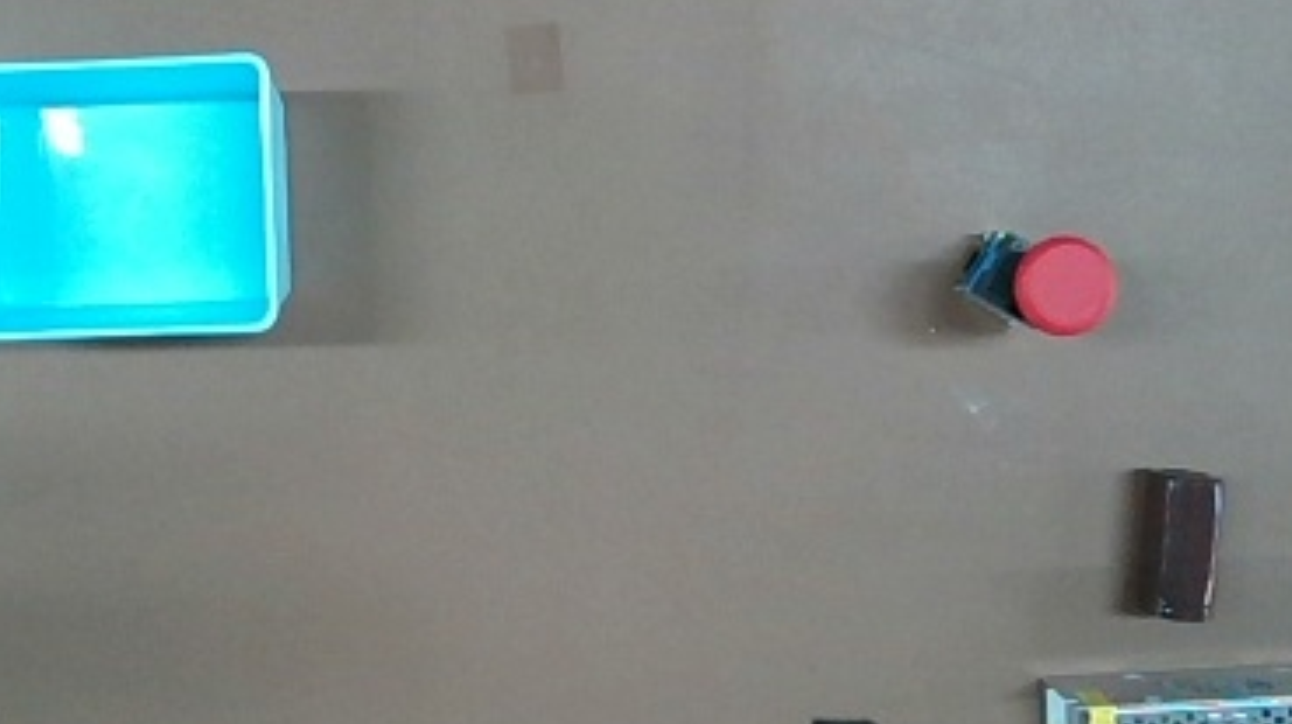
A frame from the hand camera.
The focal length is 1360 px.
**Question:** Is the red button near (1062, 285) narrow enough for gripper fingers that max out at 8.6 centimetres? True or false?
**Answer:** true

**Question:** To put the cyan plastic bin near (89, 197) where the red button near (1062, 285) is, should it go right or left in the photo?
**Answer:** right

